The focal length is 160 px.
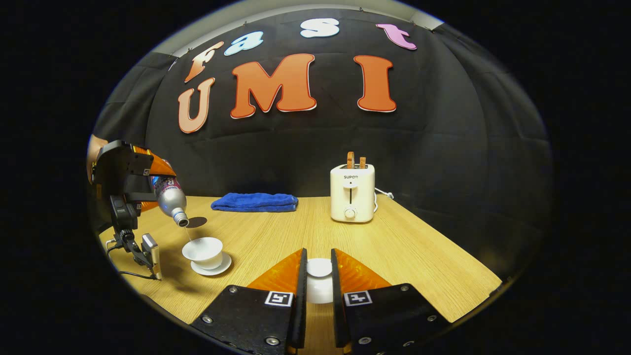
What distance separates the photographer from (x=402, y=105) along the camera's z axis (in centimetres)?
50.3

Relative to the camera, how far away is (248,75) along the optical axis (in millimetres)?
514

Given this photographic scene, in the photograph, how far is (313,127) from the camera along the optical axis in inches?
23.36

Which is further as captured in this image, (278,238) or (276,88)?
(276,88)

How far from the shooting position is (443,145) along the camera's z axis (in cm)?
47.7

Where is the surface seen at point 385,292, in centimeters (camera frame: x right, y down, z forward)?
(4.2, 7.6, 6.6)

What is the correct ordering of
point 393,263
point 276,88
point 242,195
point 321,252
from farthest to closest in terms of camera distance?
1. point 242,195
2. point 276,88
3. point 321,252
4. point 393,263

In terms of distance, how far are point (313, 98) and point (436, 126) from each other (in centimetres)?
53.1

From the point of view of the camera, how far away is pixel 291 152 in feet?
2.101

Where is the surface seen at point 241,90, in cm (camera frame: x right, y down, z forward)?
(-33.8, -46.4, 54.5)

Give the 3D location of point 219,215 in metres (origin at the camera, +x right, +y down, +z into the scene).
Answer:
(-0.373, 0.149, 0.510)

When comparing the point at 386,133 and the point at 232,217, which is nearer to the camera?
the point at 232,217

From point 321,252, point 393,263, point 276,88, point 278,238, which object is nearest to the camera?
point 393,263

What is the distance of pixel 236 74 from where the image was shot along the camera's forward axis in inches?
20.04

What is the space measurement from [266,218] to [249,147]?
1.196ft

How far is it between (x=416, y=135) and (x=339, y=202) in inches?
18.52

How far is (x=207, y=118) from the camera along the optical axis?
595mm

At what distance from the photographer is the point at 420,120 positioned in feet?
1.688

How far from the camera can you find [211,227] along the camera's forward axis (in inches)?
16.05

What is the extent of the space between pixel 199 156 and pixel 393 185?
0.978 metres

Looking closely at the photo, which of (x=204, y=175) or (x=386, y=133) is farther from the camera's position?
(x=204, y=175)

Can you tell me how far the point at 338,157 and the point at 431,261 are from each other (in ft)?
1.743

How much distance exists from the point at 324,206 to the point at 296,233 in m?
0.220
